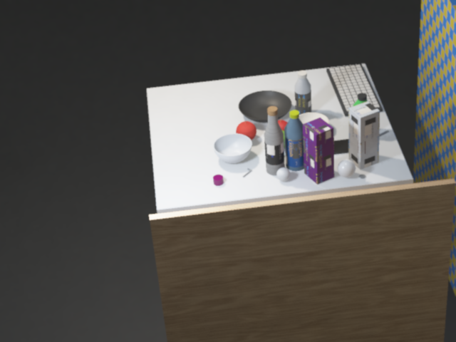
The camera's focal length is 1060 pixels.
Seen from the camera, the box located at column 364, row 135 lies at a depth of 3.2 metres.
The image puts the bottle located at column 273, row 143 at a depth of 3.3 metres.
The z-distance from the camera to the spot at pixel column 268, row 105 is 3.6 metres.
